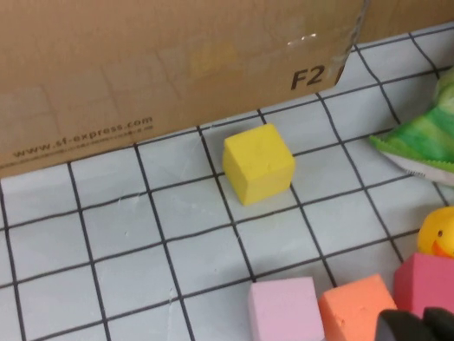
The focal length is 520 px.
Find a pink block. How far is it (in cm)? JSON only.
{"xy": [285, 317], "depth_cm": 29.9}
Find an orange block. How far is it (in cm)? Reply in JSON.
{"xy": [350, 307], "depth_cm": 30.5}
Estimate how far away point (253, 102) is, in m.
0.400
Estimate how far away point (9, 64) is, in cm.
28.1
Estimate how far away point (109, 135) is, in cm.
37.3
